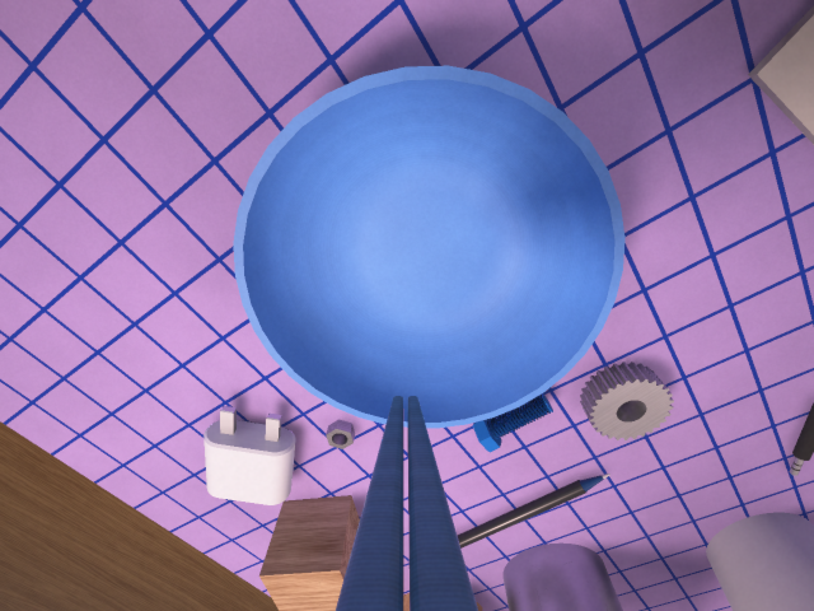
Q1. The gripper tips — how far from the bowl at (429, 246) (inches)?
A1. 3.2 inches

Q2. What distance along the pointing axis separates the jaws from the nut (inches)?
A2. 3.1 inches

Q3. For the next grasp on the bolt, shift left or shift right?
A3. right

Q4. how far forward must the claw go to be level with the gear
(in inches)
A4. 2.6 inches

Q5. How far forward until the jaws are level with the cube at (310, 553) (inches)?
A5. 1.9 inches

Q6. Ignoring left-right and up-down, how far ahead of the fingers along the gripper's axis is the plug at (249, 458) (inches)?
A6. 2.5 inches

